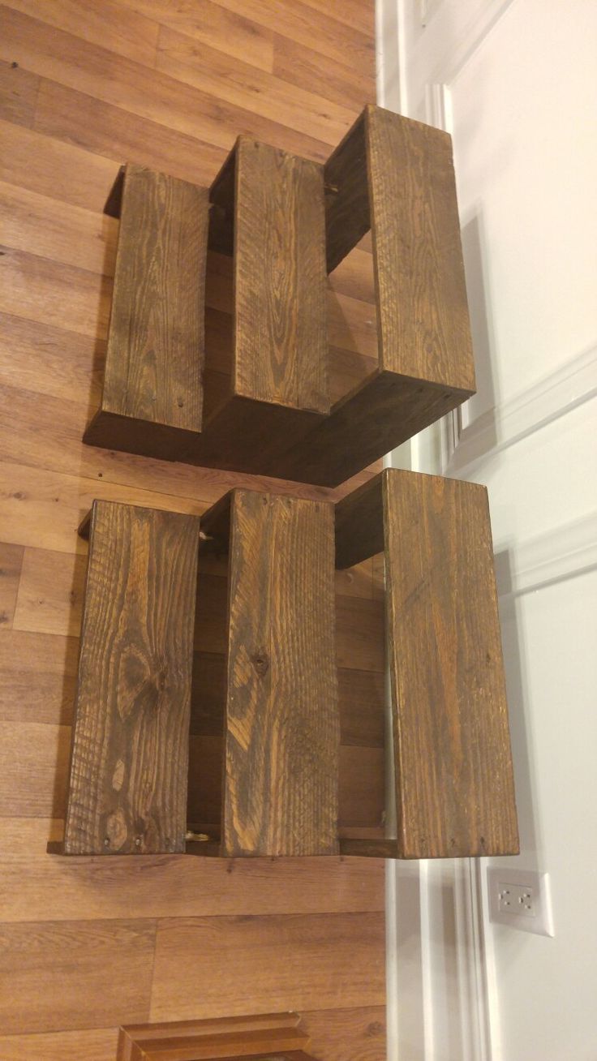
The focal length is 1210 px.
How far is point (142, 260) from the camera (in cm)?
170.6
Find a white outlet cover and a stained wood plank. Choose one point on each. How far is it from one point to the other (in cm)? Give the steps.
White outlet cover: pixel (517, 882), depth ≈ 148.8 cm
Stained wood plank: pixel (451, 672), depth ≈ 144.7 cm
Difference in the image plane ≈ 27.7 cm
Depth difference = 148.8 − 144.7 = 4.1 cm
Straight-line distance = √(difference in the image plane² + depth difference²) = √(27.7² + 4.1²) = 28.0 cm
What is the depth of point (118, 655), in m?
1.483
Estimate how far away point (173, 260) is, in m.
1.731
